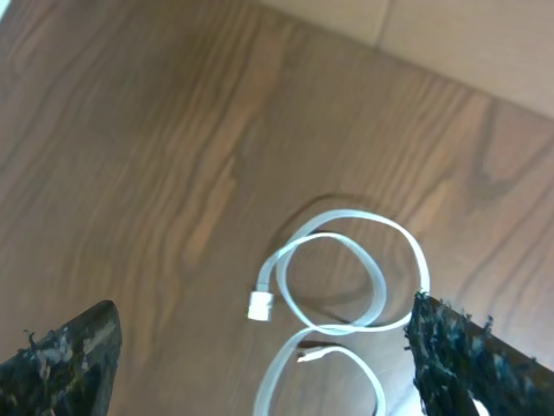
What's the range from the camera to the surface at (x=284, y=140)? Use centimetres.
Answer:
37.2 cm.
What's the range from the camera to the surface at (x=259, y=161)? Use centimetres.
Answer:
37.3 cm.
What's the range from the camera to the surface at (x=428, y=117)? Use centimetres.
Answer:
36.0 cm.
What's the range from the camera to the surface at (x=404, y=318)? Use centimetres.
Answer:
34.1 cm.
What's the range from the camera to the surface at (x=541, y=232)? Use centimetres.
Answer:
33.8 cm.
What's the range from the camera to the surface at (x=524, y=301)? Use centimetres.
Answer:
33.4 cm.
